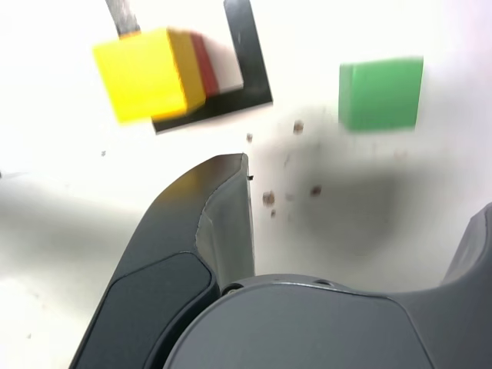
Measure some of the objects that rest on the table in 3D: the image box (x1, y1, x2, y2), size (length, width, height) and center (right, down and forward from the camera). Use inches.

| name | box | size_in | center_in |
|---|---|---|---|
| green block | [338, 58, 423, 131] | [1.6, 1.6, 1.7] | [3.2, -2.4, 7.7] |

